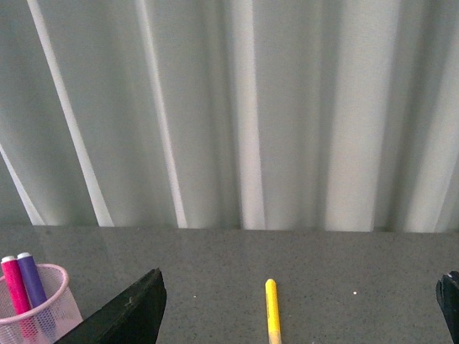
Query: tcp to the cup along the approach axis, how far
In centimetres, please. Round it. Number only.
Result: 16
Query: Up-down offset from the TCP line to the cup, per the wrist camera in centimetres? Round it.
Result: 20 down
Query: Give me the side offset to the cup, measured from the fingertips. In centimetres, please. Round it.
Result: 24 to the left
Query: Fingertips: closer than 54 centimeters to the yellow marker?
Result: Yep
